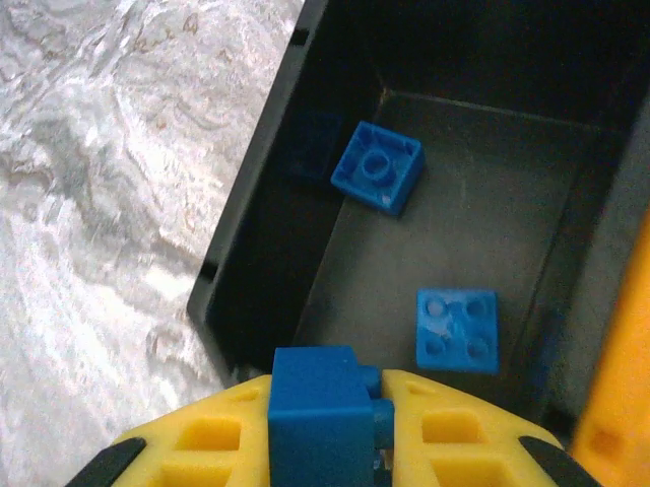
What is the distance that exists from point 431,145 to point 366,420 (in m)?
0.157

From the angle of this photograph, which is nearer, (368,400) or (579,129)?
(368,400)

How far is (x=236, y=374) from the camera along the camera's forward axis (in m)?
0.163

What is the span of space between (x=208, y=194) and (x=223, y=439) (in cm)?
19.1

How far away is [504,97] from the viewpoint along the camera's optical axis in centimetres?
17.6

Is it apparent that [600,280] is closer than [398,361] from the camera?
Yes

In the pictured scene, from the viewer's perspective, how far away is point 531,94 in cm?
16.6

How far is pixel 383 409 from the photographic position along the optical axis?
0.072m

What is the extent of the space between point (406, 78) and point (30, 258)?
290mm

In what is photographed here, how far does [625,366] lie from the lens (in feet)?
0.301

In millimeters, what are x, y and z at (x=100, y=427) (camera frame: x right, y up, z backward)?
(-140, -114, -243)

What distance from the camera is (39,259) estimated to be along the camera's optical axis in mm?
287

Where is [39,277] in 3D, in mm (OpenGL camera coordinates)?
(-208, -24, -284)

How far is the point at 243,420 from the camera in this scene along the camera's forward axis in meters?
0.069

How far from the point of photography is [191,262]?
0.783 feet

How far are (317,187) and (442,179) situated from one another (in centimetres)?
6.2
